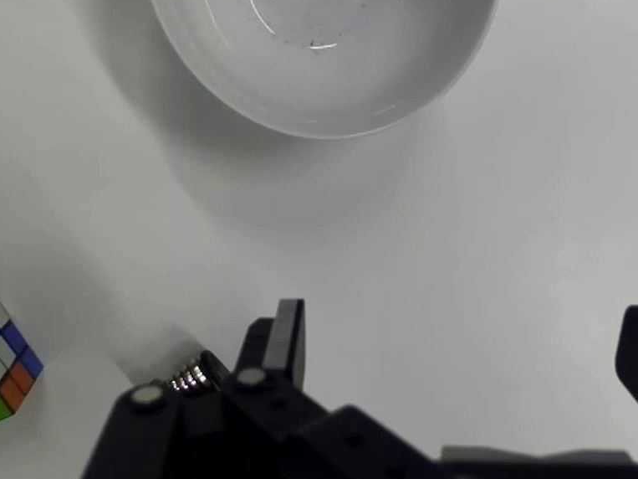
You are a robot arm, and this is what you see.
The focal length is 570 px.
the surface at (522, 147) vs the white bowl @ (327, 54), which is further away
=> Out of the surface at (522, 147) and the white bowl @ (327, 54), the one further from the camera is the surface at (522, 147).
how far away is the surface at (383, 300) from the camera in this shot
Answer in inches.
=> The surface at (383, 300) sits 15.0 in from the camera.
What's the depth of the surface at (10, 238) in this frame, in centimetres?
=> From the lens, the surface at (10, 238) is about 33.4 cm away.
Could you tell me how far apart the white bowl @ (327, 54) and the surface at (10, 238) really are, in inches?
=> Between the white bowl @ (327, 54) and the surface at (10, 238), the distance is 8.2 in.
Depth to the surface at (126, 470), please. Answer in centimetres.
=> In camera coordinates, the surface at (126, 470) has a depth of 9.1 cm.
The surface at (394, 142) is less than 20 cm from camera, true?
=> no
